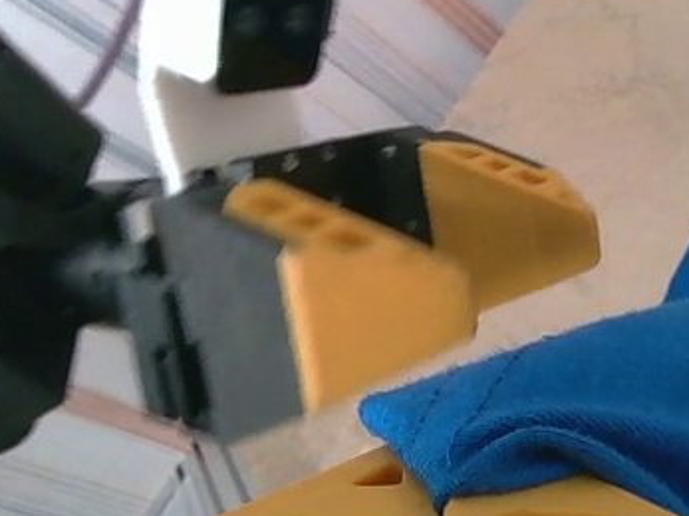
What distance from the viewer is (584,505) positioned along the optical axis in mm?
73

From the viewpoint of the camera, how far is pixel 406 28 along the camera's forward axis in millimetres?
771

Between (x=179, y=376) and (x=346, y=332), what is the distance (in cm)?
6.1

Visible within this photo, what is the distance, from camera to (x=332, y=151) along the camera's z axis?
0.241m

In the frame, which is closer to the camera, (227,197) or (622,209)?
(227,197)

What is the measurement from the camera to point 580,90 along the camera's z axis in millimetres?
607

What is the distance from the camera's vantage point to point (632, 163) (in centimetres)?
52.7

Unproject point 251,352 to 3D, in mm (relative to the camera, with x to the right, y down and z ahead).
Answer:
(-20, 20, 177)

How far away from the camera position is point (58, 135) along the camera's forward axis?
0.840ft

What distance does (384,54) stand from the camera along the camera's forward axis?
772 mm

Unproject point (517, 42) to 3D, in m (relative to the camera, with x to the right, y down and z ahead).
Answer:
(0.162, -0.203, 0.712)

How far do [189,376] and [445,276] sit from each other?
78 millimetres

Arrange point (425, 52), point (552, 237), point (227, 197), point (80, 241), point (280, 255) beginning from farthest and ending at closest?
1. point (425, 52)
2. point (80, 241)
3. point (552, 237)
4. point (227, 197)
5. point (280, 255)

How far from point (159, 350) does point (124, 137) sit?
0.538m

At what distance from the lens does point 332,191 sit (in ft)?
0.791

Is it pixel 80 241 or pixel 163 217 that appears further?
pixel 80 241

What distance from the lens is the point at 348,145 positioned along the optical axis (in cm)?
24.6

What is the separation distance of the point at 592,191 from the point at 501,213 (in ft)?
1.138

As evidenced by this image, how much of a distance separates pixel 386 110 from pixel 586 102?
25.0 centimetres

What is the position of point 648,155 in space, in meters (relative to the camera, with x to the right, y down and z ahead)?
(0.210, -0.070, 0.518)

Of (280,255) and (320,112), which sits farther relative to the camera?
(320,112)

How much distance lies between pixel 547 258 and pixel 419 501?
6.14 inches

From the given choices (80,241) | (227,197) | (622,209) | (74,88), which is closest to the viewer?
(227,197)
